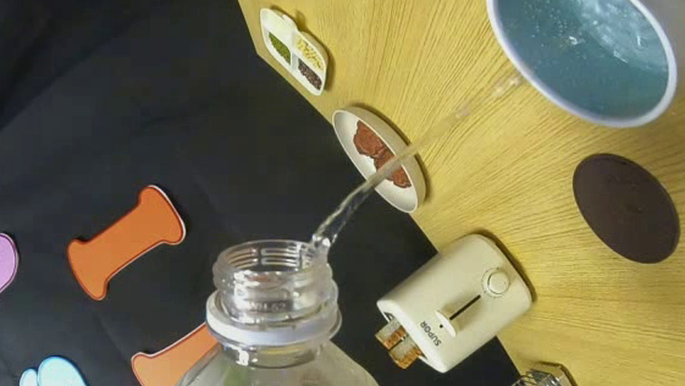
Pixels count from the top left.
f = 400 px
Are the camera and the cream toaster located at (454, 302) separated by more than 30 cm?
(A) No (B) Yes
B
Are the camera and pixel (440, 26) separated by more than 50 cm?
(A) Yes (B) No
B
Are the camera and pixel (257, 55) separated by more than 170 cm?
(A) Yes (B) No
B
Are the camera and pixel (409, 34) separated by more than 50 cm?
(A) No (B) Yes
A
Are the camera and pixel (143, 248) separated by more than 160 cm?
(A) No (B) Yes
A
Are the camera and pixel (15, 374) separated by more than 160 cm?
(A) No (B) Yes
A
